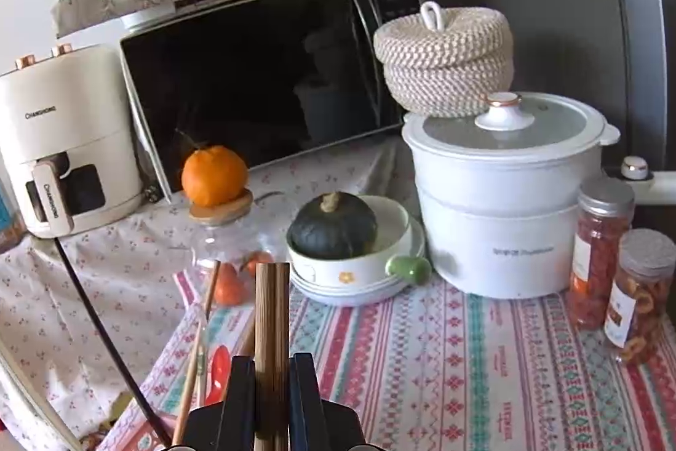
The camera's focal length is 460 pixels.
1. Suppose the photo fades out column by column, beginning on the left. Is the white pot at pixel [501, 175] gone before the middle of the picture?
No
2. If you read the photo like a line of Hebrew text, does the white pot at pixel [501, 175] come after or before the middle?
Before
